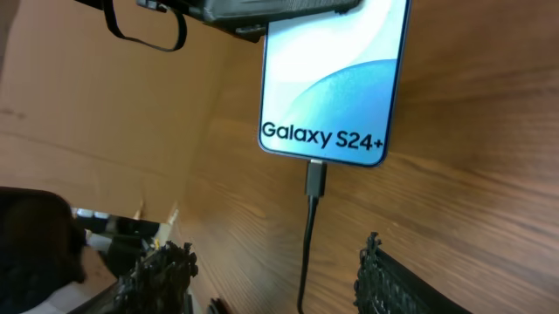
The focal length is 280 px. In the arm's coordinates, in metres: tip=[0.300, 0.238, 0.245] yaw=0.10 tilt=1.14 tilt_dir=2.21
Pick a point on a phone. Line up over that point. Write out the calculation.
Phone: at (333, 51)
Spot straight below the gripper: (498, 283)
Error right in the image ≈ 0.013 m, ignoring height (the point only appears left of the landing spot because of the viewpoint)
Error up in the image ≈ 0.105 m
Image right, in the arm's axes = (cos(yaw), sin(yaw)) = (cos(0.10), sin(0.10)) = (0.995, 0.100)
Image up, in the arm's axes = (-sin(yaw), cos(yaw)) = (-0.100, 0.995)
Move = error right × image right + error up × image up = 0.013 × (0.995, 0.100) + 0.105 × (-0.100, 0.995) = (0.002, 0.106) m
New position = tip + move = (0.300, 0.238) + (0.002, 0.106) = (0.302, 0.344) m
Distance to move = √(0.002² + 0.106²) = 0.106 m
Already lined up (within 0.02 m)? 0.106 ≥ 0.02, so no
